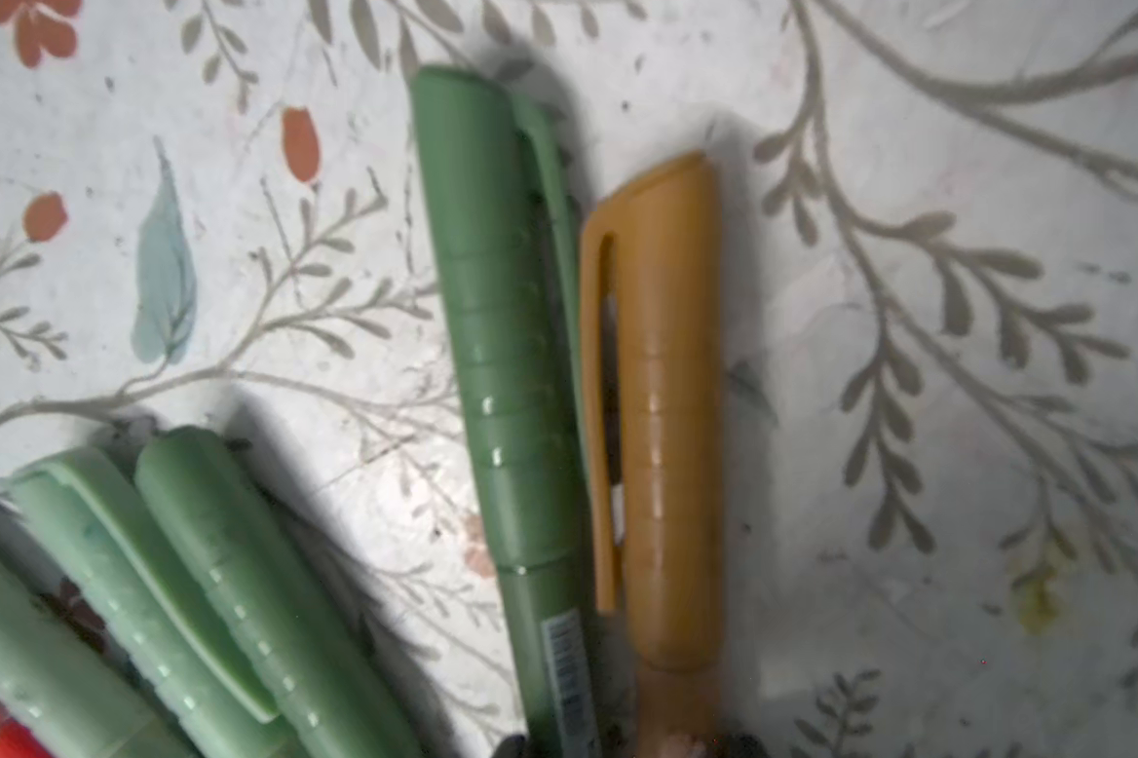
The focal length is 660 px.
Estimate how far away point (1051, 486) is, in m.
0.080
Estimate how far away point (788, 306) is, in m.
0.083
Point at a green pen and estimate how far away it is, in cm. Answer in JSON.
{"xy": [488, 143], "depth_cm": 7.8}
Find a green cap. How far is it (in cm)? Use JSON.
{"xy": [93, 525], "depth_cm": 9.8}
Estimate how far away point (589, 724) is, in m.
0.089
